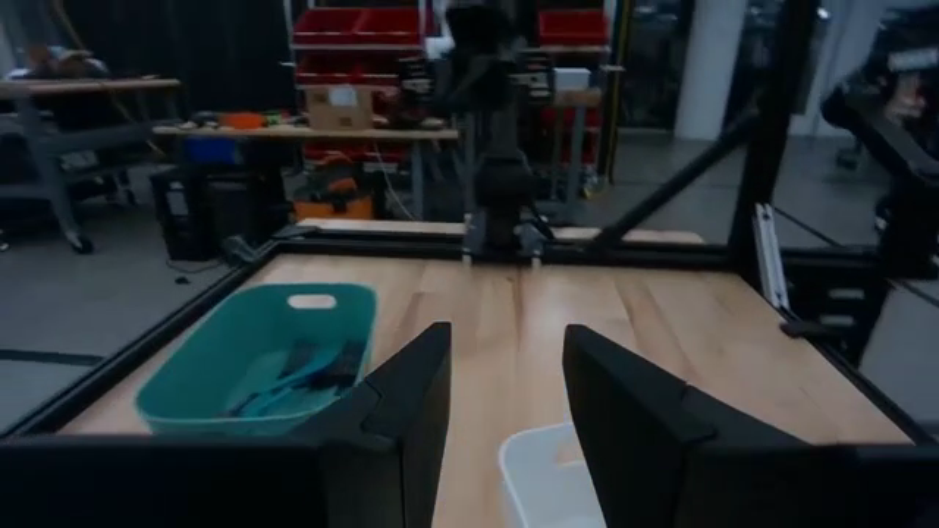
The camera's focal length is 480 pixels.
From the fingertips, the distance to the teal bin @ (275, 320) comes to 44 centimeters.
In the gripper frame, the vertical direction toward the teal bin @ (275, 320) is down.
